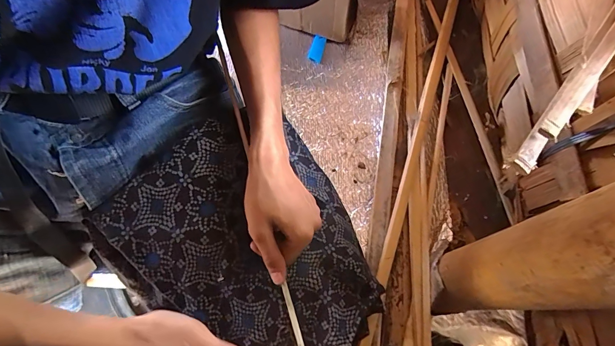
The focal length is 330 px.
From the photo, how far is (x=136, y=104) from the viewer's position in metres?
0.36

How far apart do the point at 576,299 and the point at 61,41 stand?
459 mm

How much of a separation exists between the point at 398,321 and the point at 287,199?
0.876 ft

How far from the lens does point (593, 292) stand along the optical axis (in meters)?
0.23

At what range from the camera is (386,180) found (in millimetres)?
519

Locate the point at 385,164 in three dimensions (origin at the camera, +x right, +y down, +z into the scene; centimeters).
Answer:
(12.5, -1.3, 52.6)

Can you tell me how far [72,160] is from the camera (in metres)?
0.32

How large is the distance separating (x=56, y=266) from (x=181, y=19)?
1.158 feet

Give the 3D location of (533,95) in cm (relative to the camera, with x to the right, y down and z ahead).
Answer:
(26.6, -9.2, 38.6)

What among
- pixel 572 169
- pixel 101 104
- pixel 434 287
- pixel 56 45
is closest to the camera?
pixel 56 45

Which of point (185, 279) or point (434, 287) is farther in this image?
point (434, 287)

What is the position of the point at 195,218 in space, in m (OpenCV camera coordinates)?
(-0.123, 0.050, 0.357)

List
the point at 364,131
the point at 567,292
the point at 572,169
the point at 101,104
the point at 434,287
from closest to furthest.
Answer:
the point at 567,292 < the point at 572,169 < the point at 101,104 < the point at 434,287 < the point at 364,131

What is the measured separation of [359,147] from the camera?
0.56m

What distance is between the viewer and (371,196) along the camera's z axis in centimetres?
52.9

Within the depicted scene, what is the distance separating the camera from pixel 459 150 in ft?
1.90

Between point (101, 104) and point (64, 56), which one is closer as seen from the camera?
point (64, 56)

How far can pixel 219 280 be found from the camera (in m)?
0.36

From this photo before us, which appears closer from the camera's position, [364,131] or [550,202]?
[550,202]

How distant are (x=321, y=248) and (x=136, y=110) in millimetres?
258

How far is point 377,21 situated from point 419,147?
0.29 metres

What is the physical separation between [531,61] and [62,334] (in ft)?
1.74

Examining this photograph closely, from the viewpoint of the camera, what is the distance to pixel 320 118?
580 mm
